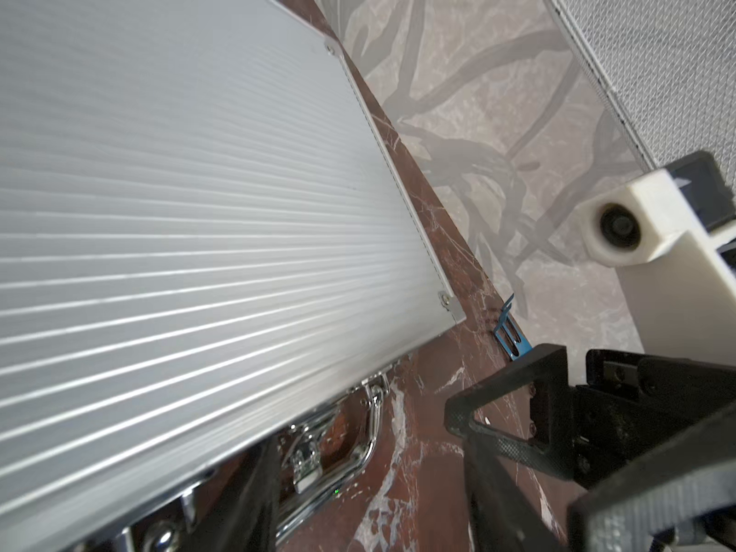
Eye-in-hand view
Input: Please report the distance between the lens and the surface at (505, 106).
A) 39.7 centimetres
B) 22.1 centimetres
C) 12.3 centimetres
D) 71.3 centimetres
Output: A
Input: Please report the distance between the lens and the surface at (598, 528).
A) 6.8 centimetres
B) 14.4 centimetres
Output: A
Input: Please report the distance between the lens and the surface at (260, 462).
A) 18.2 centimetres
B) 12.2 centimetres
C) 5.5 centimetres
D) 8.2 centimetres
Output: D
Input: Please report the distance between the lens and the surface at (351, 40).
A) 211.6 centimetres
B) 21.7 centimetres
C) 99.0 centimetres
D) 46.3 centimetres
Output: D
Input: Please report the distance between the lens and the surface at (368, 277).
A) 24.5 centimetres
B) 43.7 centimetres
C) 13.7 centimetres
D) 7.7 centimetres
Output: C
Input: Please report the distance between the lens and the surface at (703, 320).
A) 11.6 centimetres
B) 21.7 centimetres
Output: A
